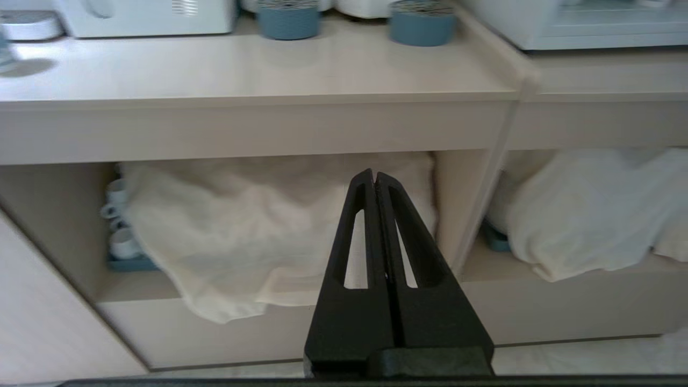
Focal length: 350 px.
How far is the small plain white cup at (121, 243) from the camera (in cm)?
83.5
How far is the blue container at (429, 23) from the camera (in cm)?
61.5
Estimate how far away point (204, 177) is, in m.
0.787
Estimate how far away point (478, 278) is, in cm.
84.7
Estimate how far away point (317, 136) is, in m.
0.524
